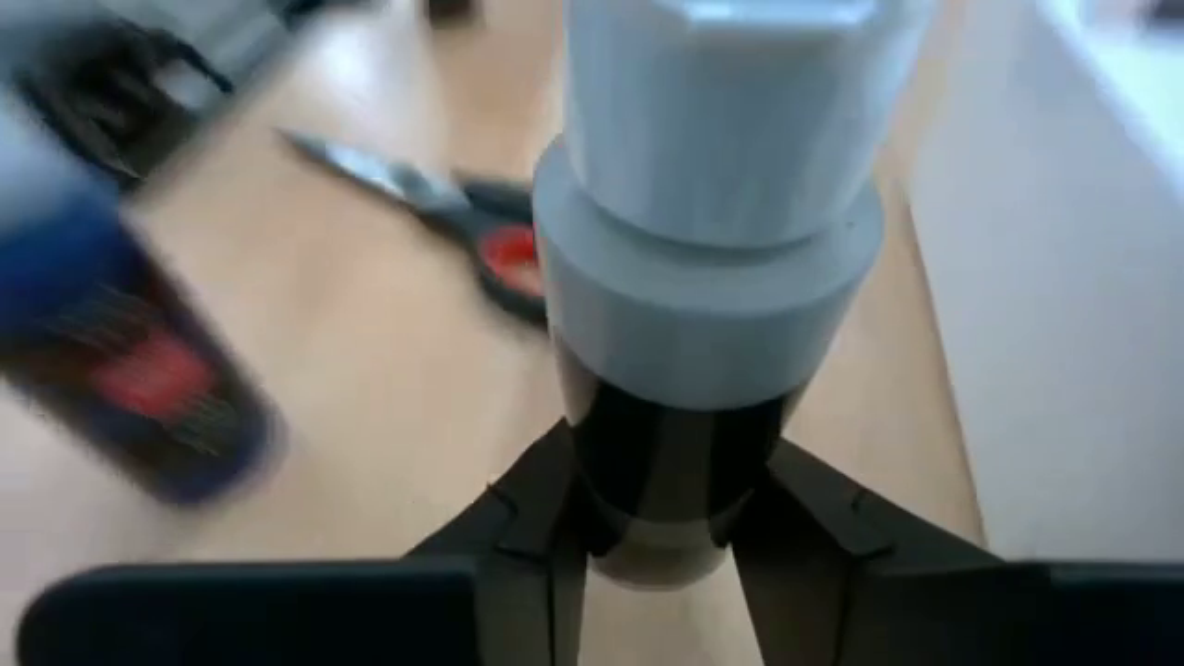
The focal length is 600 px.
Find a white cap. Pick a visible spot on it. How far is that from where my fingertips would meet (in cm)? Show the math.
Where the fingertips would meet: at (651, 438), depth: about 10.9 cm
White cap: at (733, 91), depth: about 4.1 cm
Ahead = object depth - fingertip depth = 4.1 - 10.9 = -6.8 cm
Right of the fingertips: about -0.1 cm
Down from the fingertips: about -3.5 cm
Total distance = sqrt(ahead^2 + right^2 + down^2) = sqrt((-6.8)^2 + (-0.1)^2 + (-3.5)^2) = 7.6 cm
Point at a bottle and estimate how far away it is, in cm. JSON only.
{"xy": [709, 221], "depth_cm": 4.9}
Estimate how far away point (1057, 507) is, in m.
0.111
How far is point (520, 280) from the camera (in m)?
0.193
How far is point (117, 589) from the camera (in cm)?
3.4
